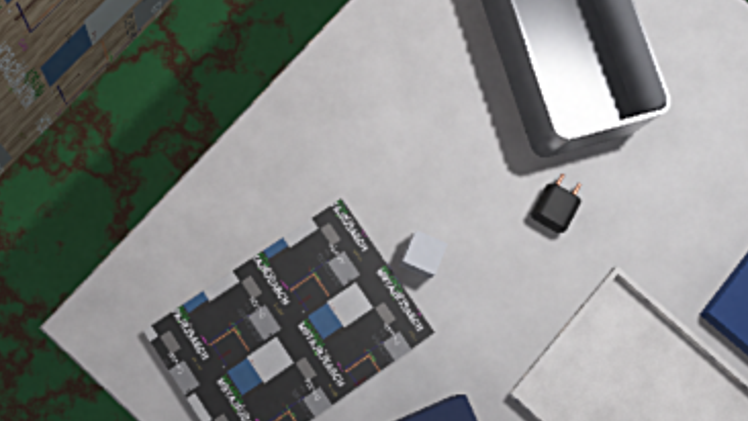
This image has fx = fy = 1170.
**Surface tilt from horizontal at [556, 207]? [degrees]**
Roughly 1 deg

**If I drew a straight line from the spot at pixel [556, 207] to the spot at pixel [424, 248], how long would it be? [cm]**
Roughly 14.2 centimeters

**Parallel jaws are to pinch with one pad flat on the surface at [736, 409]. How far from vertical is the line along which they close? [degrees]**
Roughly 0 deg

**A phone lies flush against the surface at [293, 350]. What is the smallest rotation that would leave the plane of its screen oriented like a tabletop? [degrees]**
Roughly 0 deg

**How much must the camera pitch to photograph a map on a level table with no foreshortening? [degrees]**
Roughly 12 deg

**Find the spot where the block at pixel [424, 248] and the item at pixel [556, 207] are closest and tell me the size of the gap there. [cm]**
Roughly 9.6 centimeters

